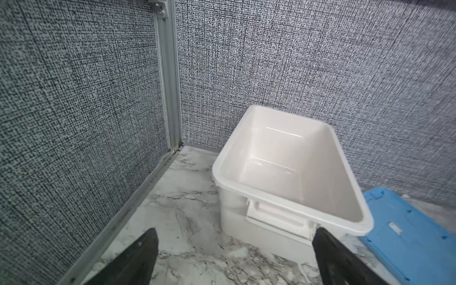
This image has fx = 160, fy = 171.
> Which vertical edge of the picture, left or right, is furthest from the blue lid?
Left
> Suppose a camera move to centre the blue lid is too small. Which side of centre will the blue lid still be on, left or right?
Right
